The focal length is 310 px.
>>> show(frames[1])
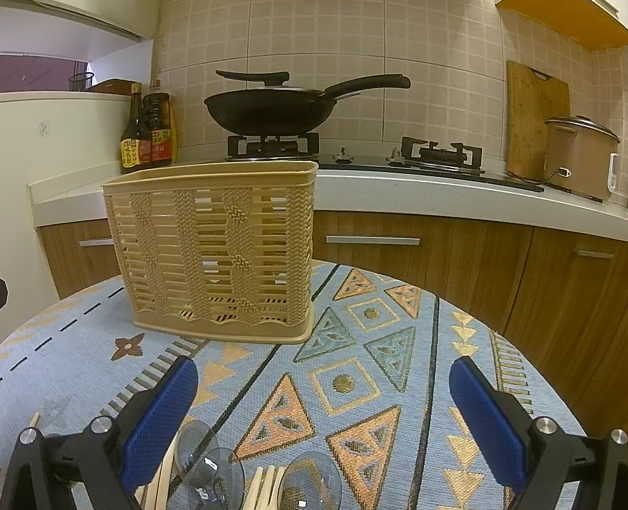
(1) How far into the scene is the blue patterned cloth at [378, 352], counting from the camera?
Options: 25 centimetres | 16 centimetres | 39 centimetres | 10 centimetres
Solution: 25 centimetres
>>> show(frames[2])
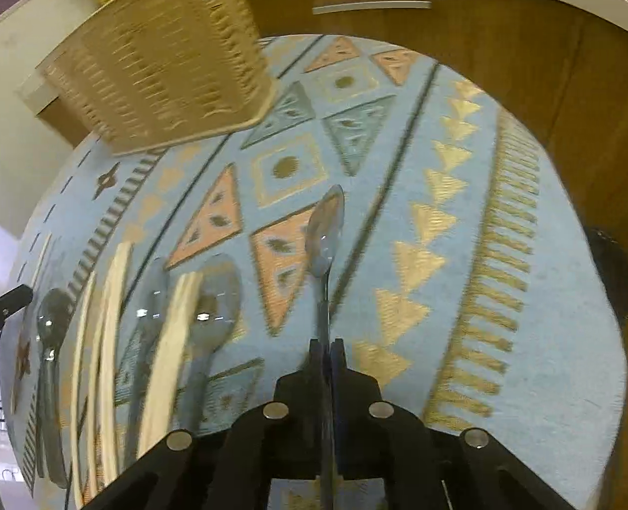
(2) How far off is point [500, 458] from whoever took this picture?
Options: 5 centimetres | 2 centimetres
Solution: 5 centimetres
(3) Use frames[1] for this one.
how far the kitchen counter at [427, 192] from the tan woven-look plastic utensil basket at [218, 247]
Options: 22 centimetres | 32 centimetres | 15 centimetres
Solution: 32 centimetres
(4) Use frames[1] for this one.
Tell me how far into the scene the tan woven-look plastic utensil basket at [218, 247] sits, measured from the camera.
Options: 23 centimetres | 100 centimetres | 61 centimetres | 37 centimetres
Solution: 23 centimetres
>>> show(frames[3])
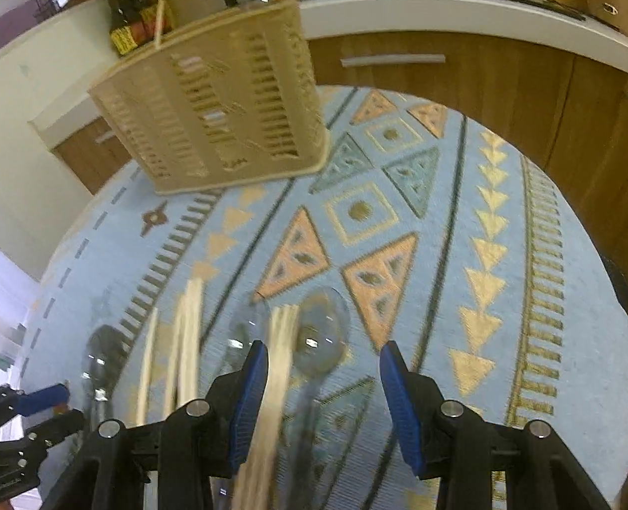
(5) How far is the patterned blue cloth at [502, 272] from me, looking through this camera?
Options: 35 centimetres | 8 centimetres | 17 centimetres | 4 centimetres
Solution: 17 centimetres
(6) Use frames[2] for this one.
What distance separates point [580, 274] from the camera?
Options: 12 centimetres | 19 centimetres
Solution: 12 centimetres
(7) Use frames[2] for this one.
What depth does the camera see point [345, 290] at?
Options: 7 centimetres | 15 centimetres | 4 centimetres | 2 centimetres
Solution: 15 centimetres
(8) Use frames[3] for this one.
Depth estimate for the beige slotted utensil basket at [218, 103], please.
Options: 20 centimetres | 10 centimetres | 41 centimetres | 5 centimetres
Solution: 20 centimetres
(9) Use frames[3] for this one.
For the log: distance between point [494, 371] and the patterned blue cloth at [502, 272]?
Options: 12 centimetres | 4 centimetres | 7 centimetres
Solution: 7 centimetres
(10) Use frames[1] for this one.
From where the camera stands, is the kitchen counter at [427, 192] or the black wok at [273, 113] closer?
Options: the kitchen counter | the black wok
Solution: the kitchen counter
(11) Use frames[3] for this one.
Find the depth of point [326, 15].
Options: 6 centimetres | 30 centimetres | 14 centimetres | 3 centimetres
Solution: 30 centimetres
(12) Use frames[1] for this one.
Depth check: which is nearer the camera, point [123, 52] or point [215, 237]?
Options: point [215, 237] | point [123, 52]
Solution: point [215, 237]
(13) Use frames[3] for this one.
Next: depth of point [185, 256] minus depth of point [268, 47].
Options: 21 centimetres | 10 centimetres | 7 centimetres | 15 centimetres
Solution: 7 centimetres
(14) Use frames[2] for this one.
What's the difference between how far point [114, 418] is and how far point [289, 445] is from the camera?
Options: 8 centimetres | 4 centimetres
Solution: 8 centimetres
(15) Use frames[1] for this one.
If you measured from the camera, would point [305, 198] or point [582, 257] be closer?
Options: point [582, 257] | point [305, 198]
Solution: point [305, 198]
